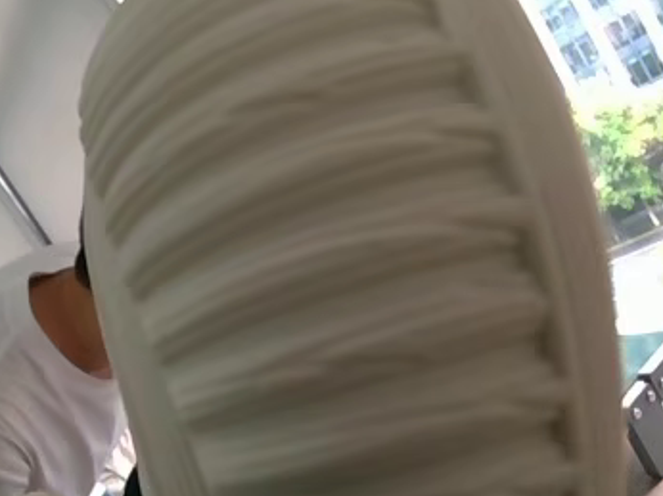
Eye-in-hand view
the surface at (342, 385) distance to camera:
0.07m
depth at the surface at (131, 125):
0.09m
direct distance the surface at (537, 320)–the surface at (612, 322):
0.01m
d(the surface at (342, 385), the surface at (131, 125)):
0.04m
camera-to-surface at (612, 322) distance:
0.08m
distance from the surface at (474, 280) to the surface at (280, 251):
0.02m
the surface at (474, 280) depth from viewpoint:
0.08m
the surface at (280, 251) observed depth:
0.08m
